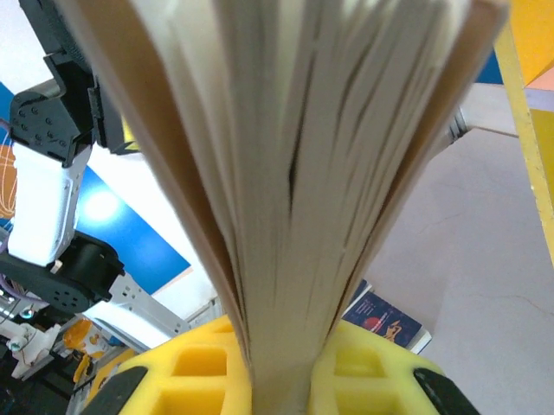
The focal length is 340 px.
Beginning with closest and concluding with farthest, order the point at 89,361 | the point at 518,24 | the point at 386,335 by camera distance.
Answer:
1. the point at 518,24
2. the point at 386,335
3. the point at 89,361

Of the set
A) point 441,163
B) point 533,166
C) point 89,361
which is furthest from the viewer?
point 89,361

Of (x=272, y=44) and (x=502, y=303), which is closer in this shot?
(x=272, y=44)

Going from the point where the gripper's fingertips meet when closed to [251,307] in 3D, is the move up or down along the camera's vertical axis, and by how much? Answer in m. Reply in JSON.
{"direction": "up", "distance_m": 0.017}

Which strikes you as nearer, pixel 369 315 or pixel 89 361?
pixel 369 315

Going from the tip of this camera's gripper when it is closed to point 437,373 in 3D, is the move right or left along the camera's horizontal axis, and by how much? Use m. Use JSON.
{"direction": "right", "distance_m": 0.028}

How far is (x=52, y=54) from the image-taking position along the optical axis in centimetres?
29.1

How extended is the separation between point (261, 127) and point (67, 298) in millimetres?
509

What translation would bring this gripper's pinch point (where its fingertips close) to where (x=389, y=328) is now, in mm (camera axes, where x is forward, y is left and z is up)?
(458, -186, -163)

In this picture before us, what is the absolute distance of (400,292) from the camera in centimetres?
61.5

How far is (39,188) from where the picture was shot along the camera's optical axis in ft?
1.21

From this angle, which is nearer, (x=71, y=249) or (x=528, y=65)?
(x=528, y=65)

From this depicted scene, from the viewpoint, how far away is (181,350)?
6.8cm

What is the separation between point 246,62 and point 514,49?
0.601ft

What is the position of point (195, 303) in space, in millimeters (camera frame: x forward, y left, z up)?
(924, 218, -262)

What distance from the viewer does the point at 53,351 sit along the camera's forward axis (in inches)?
46.87

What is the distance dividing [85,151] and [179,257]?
521mm

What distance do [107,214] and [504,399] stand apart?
77.9cm

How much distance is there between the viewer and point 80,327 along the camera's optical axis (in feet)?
3.43

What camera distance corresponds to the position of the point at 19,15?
0.59 m

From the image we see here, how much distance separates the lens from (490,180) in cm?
68.9

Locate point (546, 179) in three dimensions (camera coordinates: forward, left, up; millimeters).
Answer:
(201, -162, 17)

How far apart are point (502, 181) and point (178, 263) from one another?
748 mm

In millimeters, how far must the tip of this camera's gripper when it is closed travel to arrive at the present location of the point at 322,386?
37

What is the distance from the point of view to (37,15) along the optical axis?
0.910 feet

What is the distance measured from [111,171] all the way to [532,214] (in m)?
0.81

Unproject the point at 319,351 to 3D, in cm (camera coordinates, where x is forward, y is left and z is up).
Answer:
(6.4, -0.8, -2.7)
